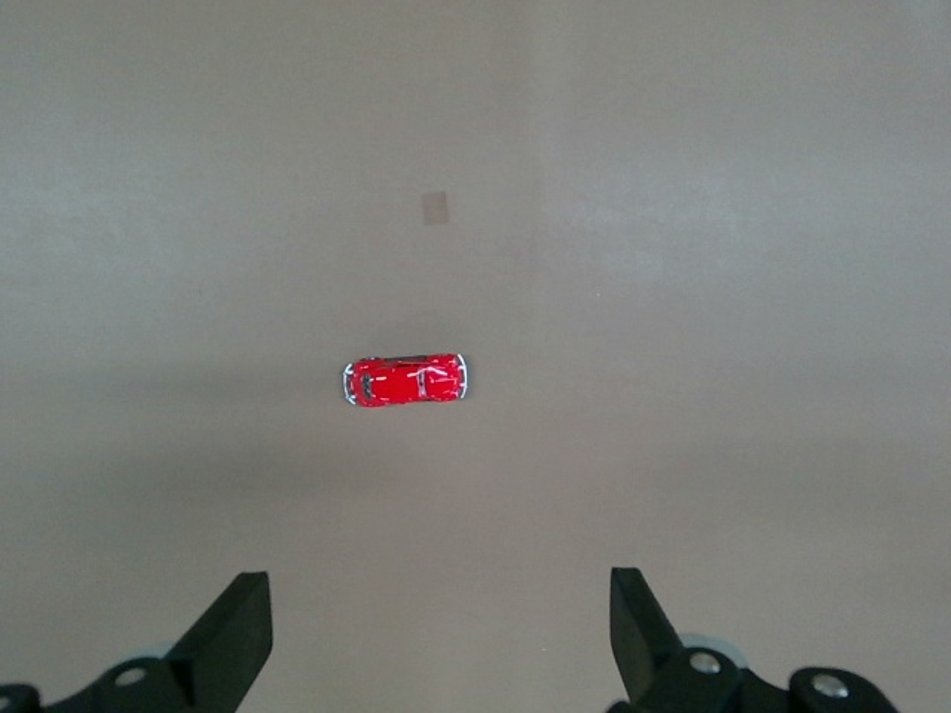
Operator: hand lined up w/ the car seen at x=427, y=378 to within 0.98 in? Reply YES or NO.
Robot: NO
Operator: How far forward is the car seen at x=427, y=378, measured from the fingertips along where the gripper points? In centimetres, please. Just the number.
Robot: 37.7
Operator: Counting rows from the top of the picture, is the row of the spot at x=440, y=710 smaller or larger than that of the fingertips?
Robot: larger
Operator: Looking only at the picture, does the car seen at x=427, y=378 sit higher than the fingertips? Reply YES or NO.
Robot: YES
